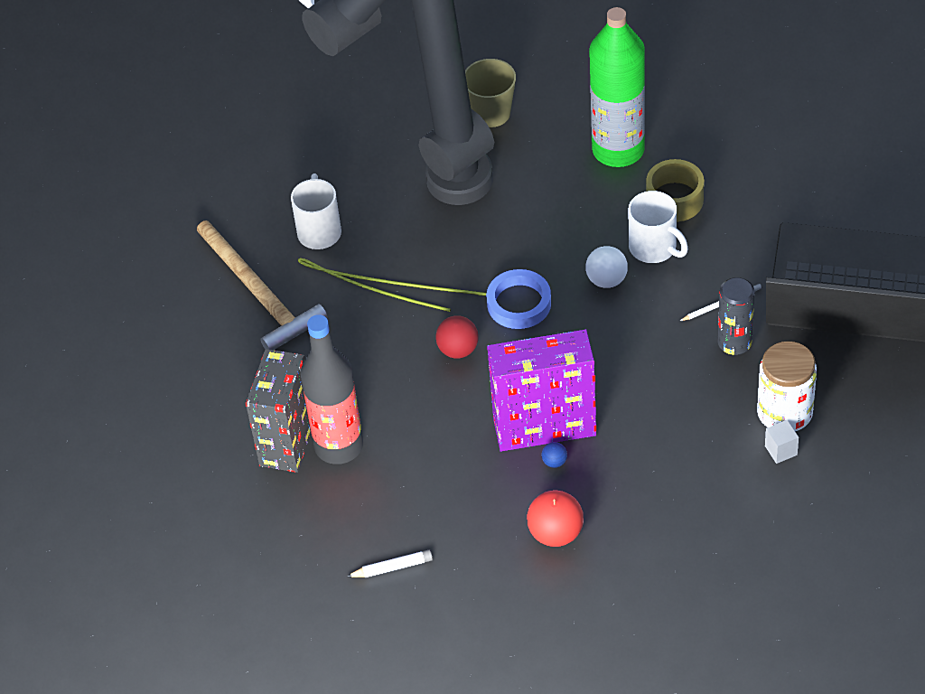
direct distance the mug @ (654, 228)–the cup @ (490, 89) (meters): 0.46
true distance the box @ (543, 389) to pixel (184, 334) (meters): 0.64
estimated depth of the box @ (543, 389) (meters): 3.61
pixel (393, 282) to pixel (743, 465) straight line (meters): 0.66
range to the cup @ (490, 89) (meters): 4.14
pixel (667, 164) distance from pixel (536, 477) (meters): 0.62
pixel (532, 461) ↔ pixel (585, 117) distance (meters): 0.71
